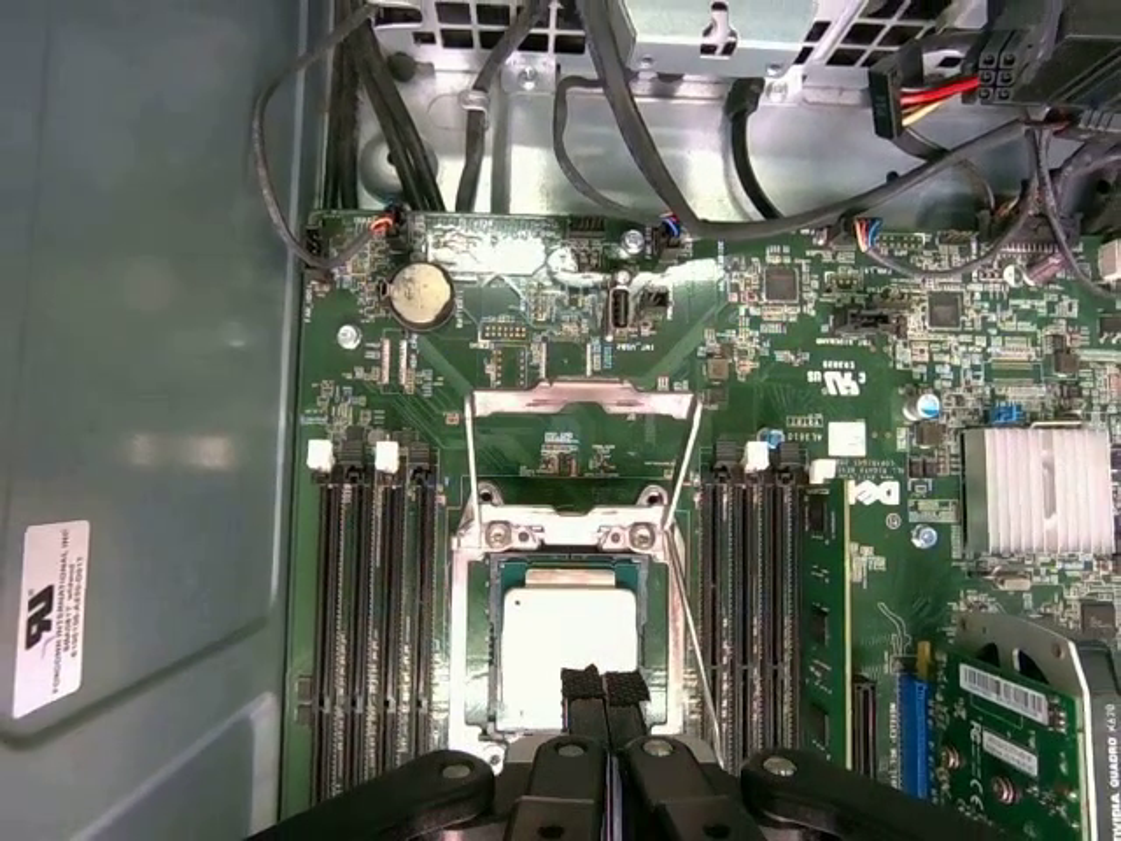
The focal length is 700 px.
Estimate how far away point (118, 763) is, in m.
0.14
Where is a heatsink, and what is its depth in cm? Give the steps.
Location: (1037, 482)
Opposite edges: (1039, 428), (1039, 552)
Apparent span = 552 - 428 = 124 px
Real span ≈ 4.1 cm
Distance = focal length · real span / apparent span = 700 · 4.1 / 124 = 23.1 cm
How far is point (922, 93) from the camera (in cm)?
20.4
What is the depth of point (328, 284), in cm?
23.2
